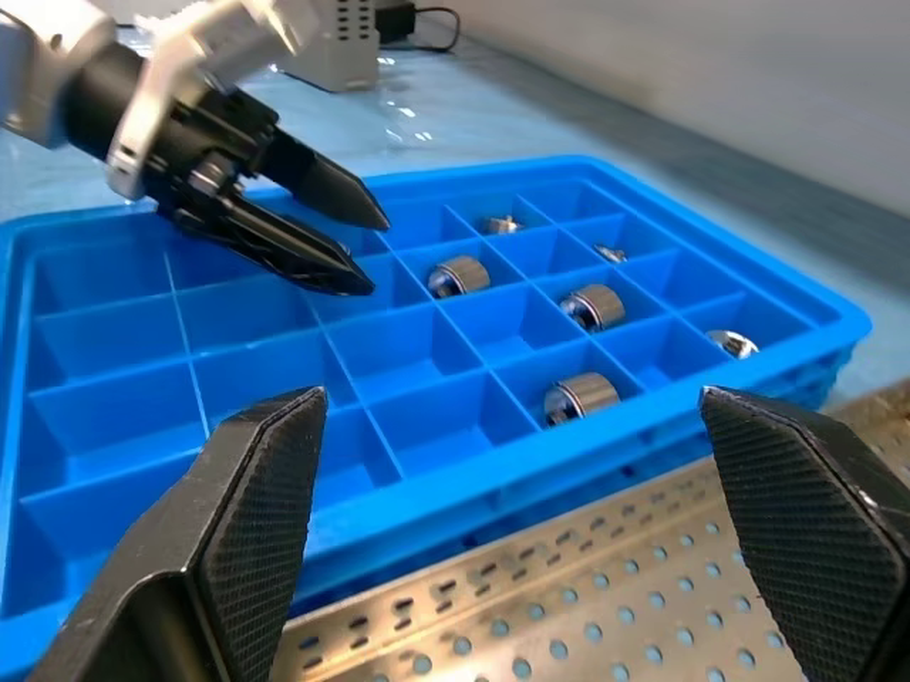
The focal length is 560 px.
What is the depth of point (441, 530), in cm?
16.8
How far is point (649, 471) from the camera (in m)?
0.22
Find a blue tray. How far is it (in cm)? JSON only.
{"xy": [144, 333], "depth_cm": 25.4}
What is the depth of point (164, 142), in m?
0.22
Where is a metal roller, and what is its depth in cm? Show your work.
Pixel: (576, 397)
Edges: (545, 407), (611, 386)
Apparent size = √((611 − 545)² + (407 − 386)²) = 69 px
True size ≈ 2.9 cm
Depth = focal length × true size ÷ apparent size = 560 × 2.9 ÷ 69 = 23.5 cm
